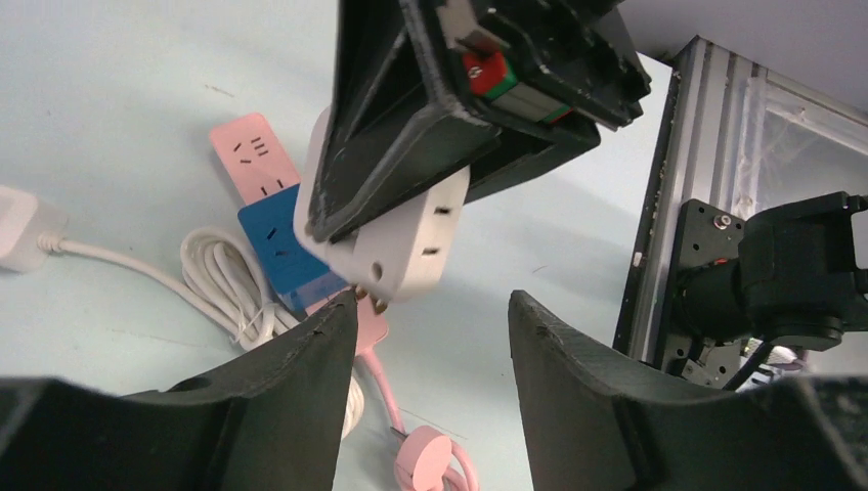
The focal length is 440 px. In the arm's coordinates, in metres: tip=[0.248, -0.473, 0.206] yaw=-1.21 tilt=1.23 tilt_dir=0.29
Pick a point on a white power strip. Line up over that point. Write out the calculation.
White power strip: pixel (387, 260)
Spot straight below the gripper: (432, 302)
Error right in the image ≈ -0.017 m
Error up in the image ≈ 0.009 m
Image right, in the arm's axes = (cos(yaw), sin(yaw)) = (cos(-1.21), sin(-1.21)) = (0.353, -0.936)
Image up, in the arm's axes = (-sin(yaw), cos(yaw)) = (0.936, 0.353)
Move = error right × image right + error up × image up = -0.017 × (0.353, -0.936) + 0.009 × (0.936, 0.353) = (0.002, 0.019) m
New position = tip + move = (0.248, -0.473) + (0.002, 0.019) = (0.250, -0.454) m
Distance to move = √(0.002² + 0.019²) = 0.019 m
Lined up already (within 0.02 m)? 0.019 < 0.02, so yes
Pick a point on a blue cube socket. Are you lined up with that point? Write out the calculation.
Blue cube socket: pixel (299, 275)
Spot straight below the gripper: (432, 302)
Error right in the image ≈ -0.059 m
Error up in the image ≈ 0.038 m
Image right, in the arm's axes = (cos(yaw), sin(yaw)) = (cos(-1.21), sin(-1.21)) = (0.353, -0.936)
Image up, in the arm's axes = (-sin(yaw), cos(yaw)) = (0.936, 0.353)
Move = error right × image right + error up × image up = -0.059 × (0.353, -0.936) + 0.038 × (0.936, 0.353) = (0.015, 0.069) m
New position = tip + move = (0.248, -0.473) + (0.015, 0.069) = (0.263, -0.404) m
Distance to move = √(0.015² + 0.069²) = 0.071 m
Lined up (within 0.02 m)? 0.071 ≥ 0.02, so no
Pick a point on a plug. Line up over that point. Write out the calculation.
Plug: pixel (31, 219)
Spot straight below the gripper: (432, 302)
Error right in the image ≈ -0.241 m
Error up in the image ≈ 0.084 m
Image right, in the arm's axes = (cos(yaw), sin(yaw)) = (cos(-1.21), sin(-1.21)) = (0.353, -0.936)
Image up, in the arm's axes = (-sin(yaw), cos(yaw)) = (0.936, 0.353)
Move = error right × image right + error up × image up = -0.241 × (0.353, -0.936) + 0.084 × (0.936, 0.353) = (-0.006, 0.255) m
New position = tip + move = (0.248, -0.473) + (-0.006, 0.255) = (0.242, -0.218) m
Distance to move = √((-0.006)² + 0.255²) = 0.255 m
Lined up already (within 0.02 m)? 0.255 ≥ 0.02, so no
